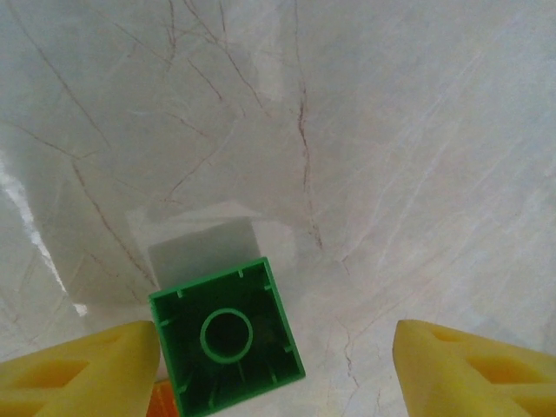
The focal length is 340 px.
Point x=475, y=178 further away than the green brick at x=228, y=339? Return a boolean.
true
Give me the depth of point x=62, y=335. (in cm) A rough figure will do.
9 cm
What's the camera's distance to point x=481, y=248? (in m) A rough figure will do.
0.13 m
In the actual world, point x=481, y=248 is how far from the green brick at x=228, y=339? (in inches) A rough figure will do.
4 in
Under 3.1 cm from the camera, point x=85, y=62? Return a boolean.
false
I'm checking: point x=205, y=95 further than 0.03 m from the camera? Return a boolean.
true
